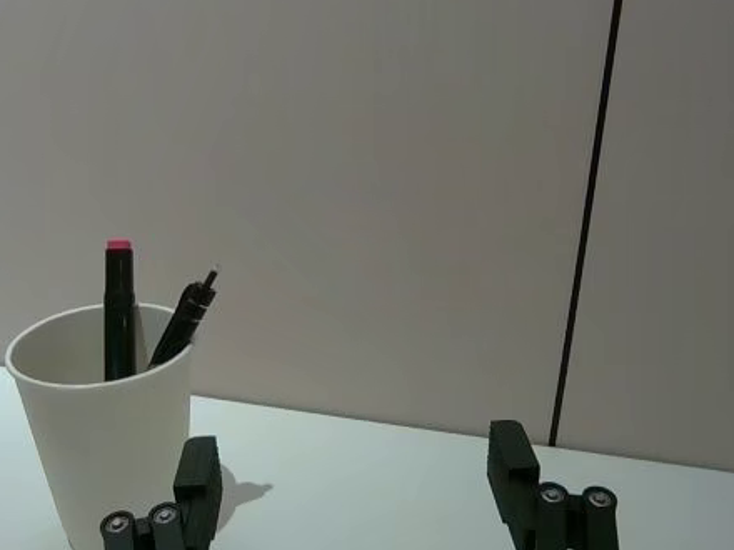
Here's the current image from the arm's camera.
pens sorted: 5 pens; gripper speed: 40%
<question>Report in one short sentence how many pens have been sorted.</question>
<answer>5 pens have been sorted.</answer>
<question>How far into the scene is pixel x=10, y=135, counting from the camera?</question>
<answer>44.4cm</answer>
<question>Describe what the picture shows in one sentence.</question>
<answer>A white cup holding two dark pens stands on a white surface in front of a plain greyish wall with a dark line on it, with two black gripper fingers at the bottom of the view.</answer>
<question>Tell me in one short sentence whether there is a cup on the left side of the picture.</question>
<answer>Yes, there is a cup on the left side.</answer>
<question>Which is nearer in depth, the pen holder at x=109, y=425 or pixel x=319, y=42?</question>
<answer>The pen holder at x=109, y=425</answer>
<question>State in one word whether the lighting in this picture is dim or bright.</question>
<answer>Dim</answer>
